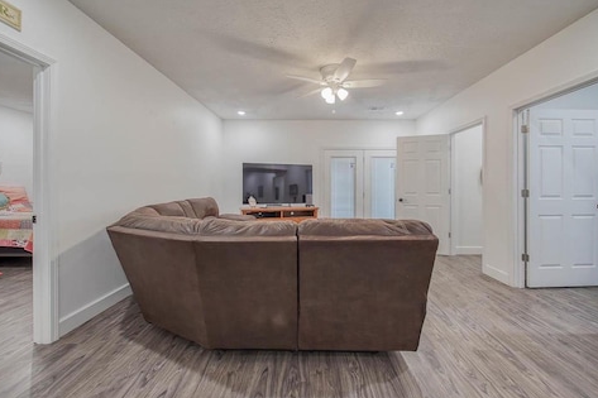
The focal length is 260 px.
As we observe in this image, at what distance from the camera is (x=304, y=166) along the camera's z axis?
17.3 ft

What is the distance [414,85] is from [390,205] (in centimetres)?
260

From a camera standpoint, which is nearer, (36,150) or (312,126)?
(36,150)

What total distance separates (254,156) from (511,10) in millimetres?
4393

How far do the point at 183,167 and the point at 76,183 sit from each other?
6.01ft

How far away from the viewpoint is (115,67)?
8.68 ft

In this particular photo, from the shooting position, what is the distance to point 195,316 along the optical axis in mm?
1733

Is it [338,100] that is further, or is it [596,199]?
[338,100]

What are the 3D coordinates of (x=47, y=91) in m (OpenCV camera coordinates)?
(-1.81, -0.77, 1.99)

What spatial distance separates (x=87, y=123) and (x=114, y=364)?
191cm

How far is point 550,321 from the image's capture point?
213 cm

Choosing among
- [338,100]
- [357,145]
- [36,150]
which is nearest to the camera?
[36,150]

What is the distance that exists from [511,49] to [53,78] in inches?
162

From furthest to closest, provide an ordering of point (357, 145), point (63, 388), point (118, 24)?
1. point (357, 145)
2. point (118, 24)
3. point (63, 388)

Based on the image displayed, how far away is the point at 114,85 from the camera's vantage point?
8.63 feet

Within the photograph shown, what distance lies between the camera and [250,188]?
5.16m

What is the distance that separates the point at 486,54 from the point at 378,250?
273 cm

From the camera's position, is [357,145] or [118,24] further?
[357,145]

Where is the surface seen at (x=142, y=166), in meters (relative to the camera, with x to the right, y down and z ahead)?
(-1.75, -0.36, 3.03)

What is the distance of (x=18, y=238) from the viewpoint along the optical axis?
12.0 ft

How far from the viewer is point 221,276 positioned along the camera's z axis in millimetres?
1607

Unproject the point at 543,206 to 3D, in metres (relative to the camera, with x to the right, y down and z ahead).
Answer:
(2.74, 0.09, 2.83)

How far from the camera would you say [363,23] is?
2.29 m
